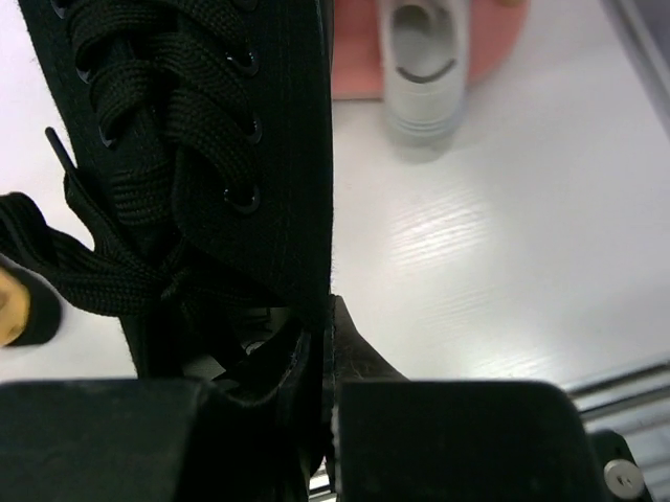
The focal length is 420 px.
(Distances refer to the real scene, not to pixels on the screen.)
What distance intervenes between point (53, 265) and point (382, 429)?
0.321 feet

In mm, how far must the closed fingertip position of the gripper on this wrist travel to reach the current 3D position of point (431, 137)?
255

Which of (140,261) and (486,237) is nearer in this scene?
(140,261)

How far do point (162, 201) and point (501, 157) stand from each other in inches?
14.13

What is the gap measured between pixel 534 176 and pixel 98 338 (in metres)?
0.47

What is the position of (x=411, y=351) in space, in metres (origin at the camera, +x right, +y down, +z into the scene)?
(0.069, 0.090, 0.381)

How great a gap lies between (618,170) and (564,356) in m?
0.17

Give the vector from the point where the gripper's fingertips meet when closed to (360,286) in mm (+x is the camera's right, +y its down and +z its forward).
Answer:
(28, 11, 247)

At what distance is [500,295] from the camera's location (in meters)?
0.37

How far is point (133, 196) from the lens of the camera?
9.8 centimetres

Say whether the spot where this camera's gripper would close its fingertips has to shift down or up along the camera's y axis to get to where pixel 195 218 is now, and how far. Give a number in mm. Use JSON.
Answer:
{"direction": "up", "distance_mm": 28}

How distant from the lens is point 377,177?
15.96 inches

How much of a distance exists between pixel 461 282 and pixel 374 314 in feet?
0.28

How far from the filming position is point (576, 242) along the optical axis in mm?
369

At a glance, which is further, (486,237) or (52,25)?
(486,237)

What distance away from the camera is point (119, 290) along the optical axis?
0.10 metres

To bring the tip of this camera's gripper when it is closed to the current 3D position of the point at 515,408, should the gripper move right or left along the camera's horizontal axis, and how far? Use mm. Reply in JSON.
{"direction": "right", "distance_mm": 19}

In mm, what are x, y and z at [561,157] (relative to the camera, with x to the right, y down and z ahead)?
(208, -89, 379)

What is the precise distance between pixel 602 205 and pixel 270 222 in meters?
0.36

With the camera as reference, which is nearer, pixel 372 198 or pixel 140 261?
pixel 140 261

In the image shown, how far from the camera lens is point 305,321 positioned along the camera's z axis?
114 mm

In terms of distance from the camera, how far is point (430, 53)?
35.1cm

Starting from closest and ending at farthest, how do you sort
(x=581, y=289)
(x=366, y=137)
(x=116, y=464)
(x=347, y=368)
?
(x=116, y=464) → (x=347, y=368) → (x=581, y=289) → (x=366, y=137)

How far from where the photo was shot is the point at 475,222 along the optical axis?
0.39 metres

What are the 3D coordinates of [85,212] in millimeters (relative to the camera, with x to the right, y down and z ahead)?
(-61, -10, 99)

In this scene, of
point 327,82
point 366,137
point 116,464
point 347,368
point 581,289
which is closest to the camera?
point 116,464

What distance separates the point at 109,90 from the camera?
0.10 metres
